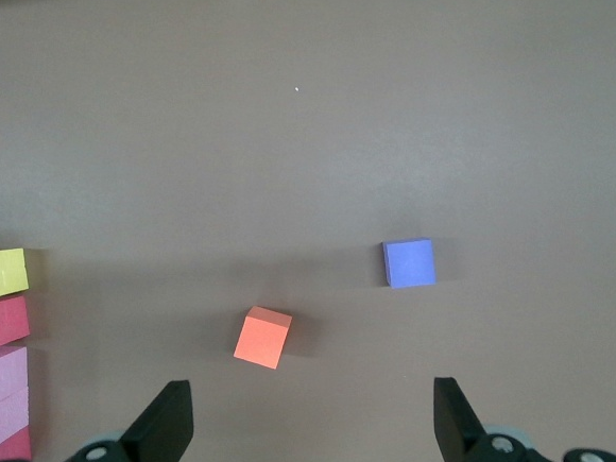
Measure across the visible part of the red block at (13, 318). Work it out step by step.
Physical size ≈ 6.2 cm
Endpoints: (13, 296), (13, 340)
Apparent size = 340 - 296 = 44 px
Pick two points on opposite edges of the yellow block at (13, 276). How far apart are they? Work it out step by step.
Physical size ≈ 6.1 cm
Endpoints: (13, 250), (13, 292)
Apparent size = 292 - 250 = 42 px
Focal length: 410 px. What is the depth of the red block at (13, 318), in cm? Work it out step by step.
Distance = focal length * physical size / apparent size = 410 * 6.2 / 44 = 57.8 cm
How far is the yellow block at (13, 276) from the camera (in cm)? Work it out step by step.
Distance = focal length * physical size / apparent size = 410 * 6.1 / 42 = 59.5 cm
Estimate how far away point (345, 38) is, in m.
0.583
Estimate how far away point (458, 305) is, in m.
0.607
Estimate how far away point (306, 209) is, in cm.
59.9
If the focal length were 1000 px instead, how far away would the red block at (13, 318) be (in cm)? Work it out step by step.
Distance = focal length * physical size / apparent size = 1000 * 6.2 / 44 = 140.9 cm
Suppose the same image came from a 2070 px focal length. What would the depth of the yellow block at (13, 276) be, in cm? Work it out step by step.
Distance = focal length * physical size / apparent size = 2070 * 6.1 / 42 = 300.6 cm
